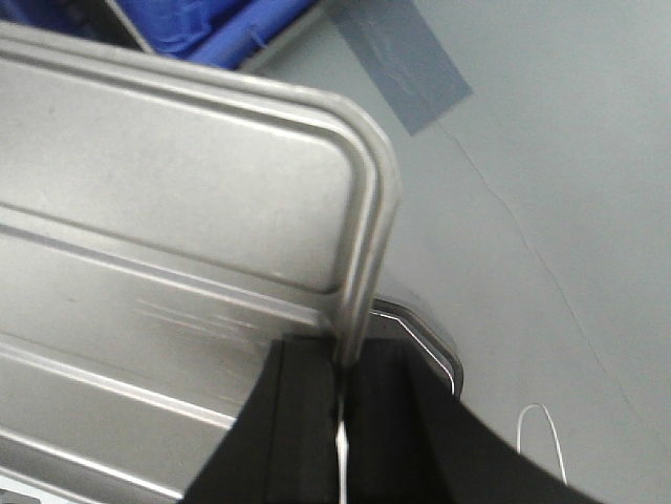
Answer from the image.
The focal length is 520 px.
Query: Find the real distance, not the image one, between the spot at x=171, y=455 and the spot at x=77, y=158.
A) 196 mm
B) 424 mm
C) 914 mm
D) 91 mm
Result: D
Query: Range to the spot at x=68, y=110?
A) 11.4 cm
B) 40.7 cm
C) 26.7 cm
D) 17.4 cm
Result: A
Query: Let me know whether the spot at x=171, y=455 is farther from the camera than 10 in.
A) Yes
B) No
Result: B
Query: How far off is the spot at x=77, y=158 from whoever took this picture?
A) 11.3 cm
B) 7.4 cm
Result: A
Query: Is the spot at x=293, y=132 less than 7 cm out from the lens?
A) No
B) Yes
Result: A
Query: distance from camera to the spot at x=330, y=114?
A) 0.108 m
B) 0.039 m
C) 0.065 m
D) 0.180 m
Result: A
